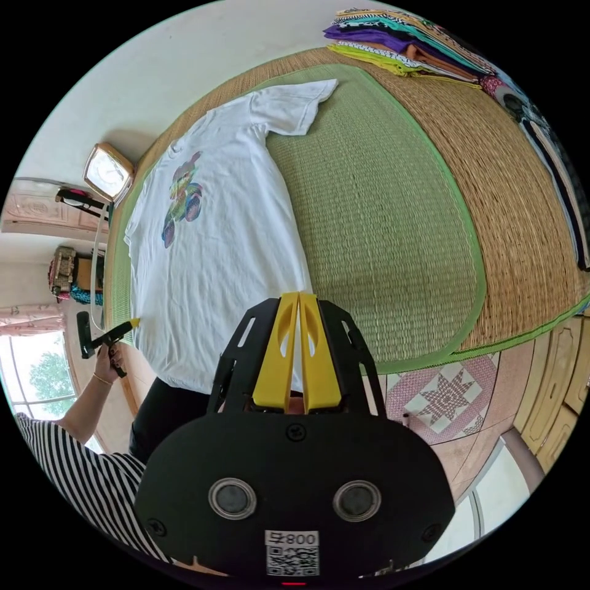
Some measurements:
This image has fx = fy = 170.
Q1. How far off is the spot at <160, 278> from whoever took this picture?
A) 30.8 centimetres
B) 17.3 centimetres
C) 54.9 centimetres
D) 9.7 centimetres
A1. A) 30.8 centimetres

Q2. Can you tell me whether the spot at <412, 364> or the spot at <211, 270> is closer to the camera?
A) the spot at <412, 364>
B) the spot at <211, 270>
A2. A) the spot at <412, 364>

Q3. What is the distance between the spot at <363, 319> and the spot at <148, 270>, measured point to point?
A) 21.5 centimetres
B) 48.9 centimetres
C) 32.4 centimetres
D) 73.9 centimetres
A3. B) 48.9 centimetres

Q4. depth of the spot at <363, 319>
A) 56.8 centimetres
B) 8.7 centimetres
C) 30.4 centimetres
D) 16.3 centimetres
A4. D) 16.3 centimetres

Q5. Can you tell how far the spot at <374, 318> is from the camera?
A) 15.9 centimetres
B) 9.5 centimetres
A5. A) 15.9 centimetres

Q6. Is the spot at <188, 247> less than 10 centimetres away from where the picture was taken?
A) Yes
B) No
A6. B) No

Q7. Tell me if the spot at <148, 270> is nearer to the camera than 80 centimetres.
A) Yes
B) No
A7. A) Yes

